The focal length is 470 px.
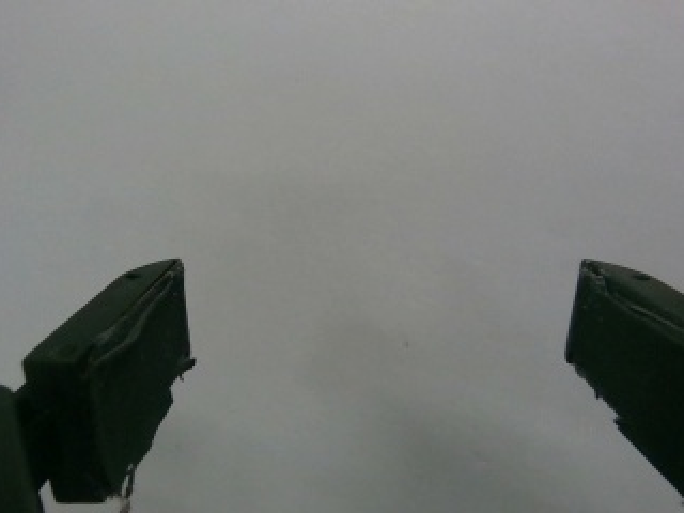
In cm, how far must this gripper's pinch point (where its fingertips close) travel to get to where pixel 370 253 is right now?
5.9

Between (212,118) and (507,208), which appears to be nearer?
(507,208)

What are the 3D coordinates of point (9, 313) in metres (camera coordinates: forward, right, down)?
(0.154, -0.112, 0.019)

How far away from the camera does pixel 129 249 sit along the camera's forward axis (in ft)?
0.555

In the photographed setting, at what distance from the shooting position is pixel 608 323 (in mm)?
84

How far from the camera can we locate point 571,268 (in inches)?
6.75

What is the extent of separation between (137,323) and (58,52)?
0.222 metres

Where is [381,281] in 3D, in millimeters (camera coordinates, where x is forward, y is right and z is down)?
(165, 14, 9)

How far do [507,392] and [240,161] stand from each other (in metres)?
0.134

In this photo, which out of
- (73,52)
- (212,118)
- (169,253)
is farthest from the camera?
(73,52)

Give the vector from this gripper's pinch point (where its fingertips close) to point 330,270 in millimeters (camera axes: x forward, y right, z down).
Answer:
(54, -12, -1)

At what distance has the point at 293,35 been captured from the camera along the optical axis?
0.244 metres

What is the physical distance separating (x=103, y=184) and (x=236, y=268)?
69mm

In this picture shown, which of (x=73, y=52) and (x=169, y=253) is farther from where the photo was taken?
(x=73, y=52)

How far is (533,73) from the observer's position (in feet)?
0.770

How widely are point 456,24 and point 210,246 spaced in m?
0.188

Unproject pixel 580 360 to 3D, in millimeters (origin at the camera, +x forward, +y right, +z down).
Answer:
(92, 47, 21)

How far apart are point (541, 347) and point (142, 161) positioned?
16.9cm

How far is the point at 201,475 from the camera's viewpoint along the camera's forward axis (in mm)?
130

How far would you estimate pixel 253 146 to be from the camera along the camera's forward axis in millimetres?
198

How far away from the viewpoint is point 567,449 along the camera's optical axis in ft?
0.448

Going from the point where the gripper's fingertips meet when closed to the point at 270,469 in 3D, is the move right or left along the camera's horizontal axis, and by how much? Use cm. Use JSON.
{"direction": "left", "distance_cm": 2.8}

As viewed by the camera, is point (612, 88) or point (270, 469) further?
point (612, 88)

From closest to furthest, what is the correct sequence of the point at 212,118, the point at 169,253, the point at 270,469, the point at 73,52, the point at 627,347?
the point at 627,347
the point at 270,469
the point at 169,253
the point at 212,118
the point at 73,52

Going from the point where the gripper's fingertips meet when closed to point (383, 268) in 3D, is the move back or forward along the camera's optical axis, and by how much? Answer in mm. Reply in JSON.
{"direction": "forward", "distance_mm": 55}

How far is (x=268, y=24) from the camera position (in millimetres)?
248
